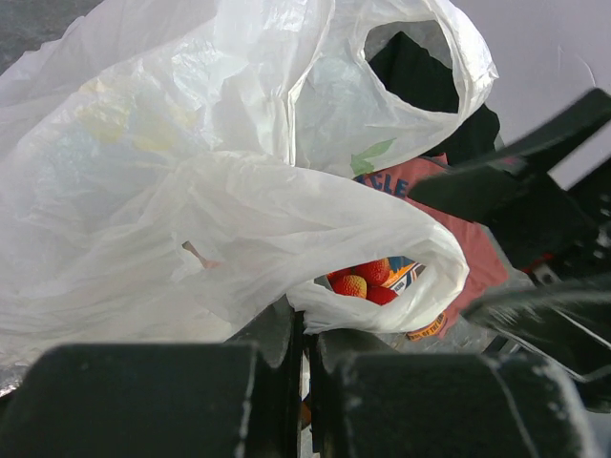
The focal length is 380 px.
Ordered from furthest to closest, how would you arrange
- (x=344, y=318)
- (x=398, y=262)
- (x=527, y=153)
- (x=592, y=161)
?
1. (x=592, y=161)
2. (x=398, y=262)
3. (x=527, y=153)
4. (x=344, y=318)

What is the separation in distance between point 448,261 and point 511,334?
86 millimetres

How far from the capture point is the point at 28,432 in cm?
2.9

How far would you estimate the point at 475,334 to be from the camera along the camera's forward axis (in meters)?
0.585

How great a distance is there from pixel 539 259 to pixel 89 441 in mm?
252

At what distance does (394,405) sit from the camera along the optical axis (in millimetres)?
31

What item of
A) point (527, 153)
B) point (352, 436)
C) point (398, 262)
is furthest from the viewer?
point (398, 262)

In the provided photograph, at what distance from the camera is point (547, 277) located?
22.1 cm

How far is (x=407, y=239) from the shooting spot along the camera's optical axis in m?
0.105

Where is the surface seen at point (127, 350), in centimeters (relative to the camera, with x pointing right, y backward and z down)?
(-1.7, -3.4, 1.1)

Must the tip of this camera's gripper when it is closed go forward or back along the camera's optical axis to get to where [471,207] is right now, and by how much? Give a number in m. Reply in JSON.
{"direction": "forward", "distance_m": 0.079}

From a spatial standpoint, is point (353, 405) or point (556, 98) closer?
point (353, 405)

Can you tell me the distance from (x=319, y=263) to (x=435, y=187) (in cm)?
13.0

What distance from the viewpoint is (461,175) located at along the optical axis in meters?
0.209

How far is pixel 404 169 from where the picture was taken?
20.74 inches

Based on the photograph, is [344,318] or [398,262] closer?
[344,318]

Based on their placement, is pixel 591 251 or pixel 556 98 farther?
pixel 556 98

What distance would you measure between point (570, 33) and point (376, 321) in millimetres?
800

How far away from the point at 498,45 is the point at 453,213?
68.4 cm

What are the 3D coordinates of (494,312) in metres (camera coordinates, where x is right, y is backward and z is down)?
(0.081, -0.164, 0.036)

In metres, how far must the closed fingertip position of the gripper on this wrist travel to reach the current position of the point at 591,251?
0.170

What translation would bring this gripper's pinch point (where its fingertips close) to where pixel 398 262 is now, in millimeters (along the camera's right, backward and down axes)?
(118, -346, 24)

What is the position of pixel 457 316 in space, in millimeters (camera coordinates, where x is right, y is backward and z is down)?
(214, -542, 125)

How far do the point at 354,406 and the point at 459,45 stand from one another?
10.54 inches

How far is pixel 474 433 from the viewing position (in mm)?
29

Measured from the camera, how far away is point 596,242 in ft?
0.678

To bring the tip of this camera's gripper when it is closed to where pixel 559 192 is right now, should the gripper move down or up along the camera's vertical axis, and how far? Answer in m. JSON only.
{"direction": "up", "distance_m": 0.042}
